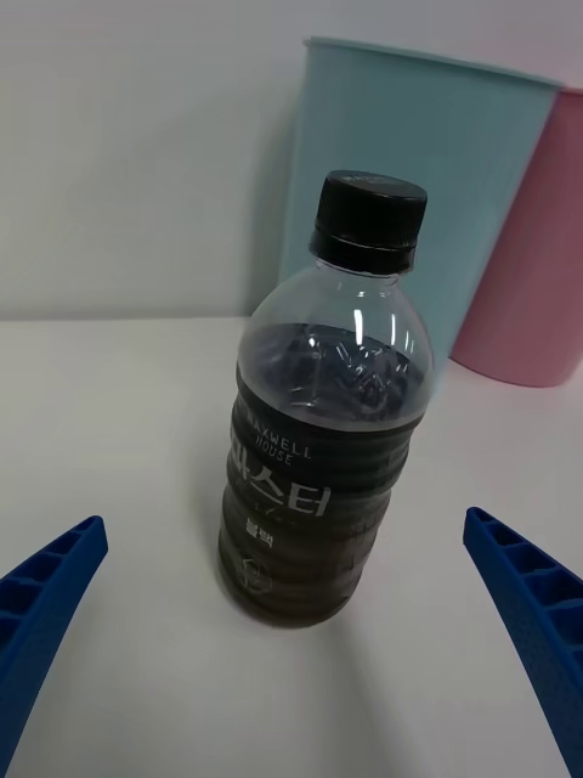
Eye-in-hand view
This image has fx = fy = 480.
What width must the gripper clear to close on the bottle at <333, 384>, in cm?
6 cm.
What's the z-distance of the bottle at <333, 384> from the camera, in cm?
14 cm.
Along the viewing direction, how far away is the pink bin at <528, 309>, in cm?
39 cm.
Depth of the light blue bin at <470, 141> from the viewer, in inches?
10 in.
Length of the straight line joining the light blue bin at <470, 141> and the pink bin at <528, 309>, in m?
0.18 m.
